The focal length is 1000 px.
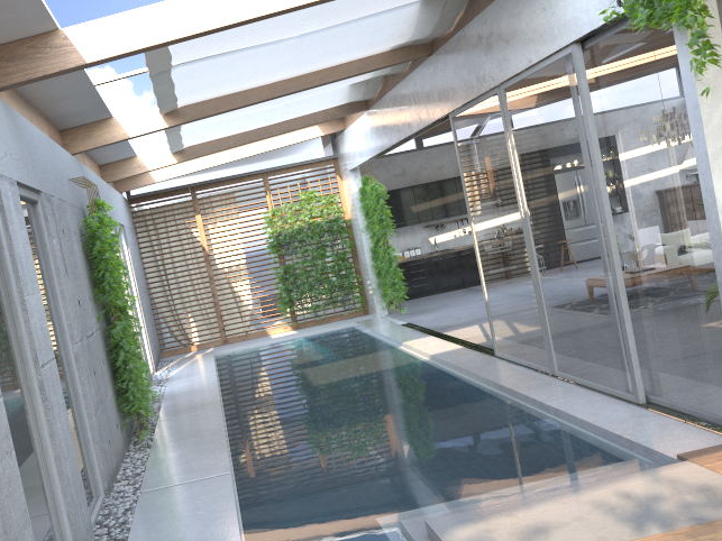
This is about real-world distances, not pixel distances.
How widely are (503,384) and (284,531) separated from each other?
12.3 ft

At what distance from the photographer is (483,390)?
972cm

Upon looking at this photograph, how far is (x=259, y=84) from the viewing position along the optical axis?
35.8 feet

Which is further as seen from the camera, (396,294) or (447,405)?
(396,294)

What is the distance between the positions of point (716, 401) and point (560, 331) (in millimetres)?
2450

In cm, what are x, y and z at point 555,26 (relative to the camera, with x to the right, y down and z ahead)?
(146, -184, 774)

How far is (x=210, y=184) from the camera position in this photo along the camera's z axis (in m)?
18.9

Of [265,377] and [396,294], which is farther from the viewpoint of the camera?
[396,294]

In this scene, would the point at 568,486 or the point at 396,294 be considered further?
the point at 396,294

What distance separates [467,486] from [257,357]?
32.8ft

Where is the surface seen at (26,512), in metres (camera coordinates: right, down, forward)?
(-1.65, 1.19, 4.77)

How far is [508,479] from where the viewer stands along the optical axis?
6.50 metres

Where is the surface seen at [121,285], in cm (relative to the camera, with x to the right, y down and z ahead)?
(-255, 16, 1047)

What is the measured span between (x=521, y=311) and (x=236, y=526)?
15.1ft

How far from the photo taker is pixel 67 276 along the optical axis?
8.08 meters

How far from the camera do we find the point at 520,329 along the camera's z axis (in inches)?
400

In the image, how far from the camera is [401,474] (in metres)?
7.13

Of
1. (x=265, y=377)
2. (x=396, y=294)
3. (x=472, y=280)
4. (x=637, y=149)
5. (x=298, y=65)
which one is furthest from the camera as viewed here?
(x=472, y=280)

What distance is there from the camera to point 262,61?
31.4 ft

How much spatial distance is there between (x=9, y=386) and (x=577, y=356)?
5.08 meters

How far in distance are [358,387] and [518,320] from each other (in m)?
2.11

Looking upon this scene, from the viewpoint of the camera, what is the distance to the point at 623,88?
7.06m

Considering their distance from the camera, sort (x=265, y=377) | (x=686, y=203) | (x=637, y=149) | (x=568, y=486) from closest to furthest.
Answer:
(x=568, y=486) → (x=686, y=203) → (x=637, y=149) → (x=265, y=377)
